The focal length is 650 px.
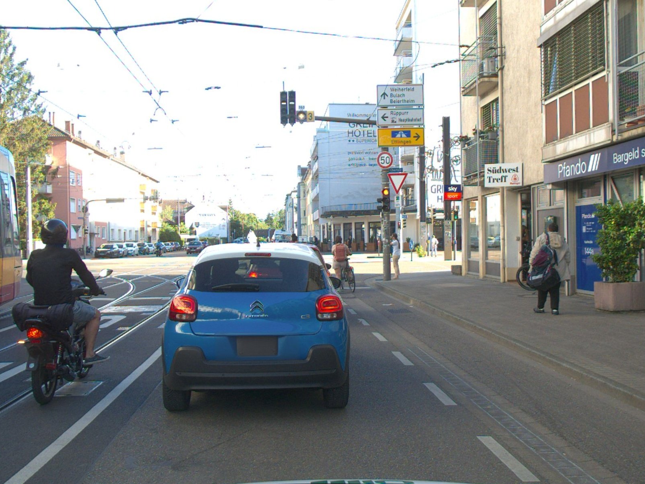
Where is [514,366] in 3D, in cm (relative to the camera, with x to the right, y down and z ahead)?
(232, 143, 785)

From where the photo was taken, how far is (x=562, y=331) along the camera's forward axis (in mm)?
9669

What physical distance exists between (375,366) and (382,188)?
6715cm

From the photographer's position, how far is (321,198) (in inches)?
2918

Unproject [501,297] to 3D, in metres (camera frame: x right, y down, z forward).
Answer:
(4.05, 1.20, 14.70)

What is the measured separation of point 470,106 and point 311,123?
5.60 meters

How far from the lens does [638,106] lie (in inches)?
431

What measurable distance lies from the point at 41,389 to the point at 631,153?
10016 mm

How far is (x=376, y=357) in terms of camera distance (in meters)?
8.77

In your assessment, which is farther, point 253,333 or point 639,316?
point 639,316

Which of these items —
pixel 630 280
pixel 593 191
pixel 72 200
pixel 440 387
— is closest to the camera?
pixel 440 387

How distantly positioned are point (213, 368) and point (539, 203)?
1321cm

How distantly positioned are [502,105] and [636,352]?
12322 mm

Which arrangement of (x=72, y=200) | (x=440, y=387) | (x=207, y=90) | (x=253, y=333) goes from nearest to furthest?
(x=253, y=333) → (x=440, y=387) → (x=207, y=90) → (x=72, y=200)

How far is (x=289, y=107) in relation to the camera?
23.0 metres

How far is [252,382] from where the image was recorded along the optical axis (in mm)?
5439

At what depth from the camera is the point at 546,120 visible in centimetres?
1460

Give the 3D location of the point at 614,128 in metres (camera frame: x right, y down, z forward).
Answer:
(5.26, -1.95, 11.65)

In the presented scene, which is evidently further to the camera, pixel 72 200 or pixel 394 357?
pixel 72 200

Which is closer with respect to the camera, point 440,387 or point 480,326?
point 440,387

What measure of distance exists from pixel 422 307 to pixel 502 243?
17.0 ft

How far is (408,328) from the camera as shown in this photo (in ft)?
38.0

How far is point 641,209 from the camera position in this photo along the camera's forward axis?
1121 centimetres
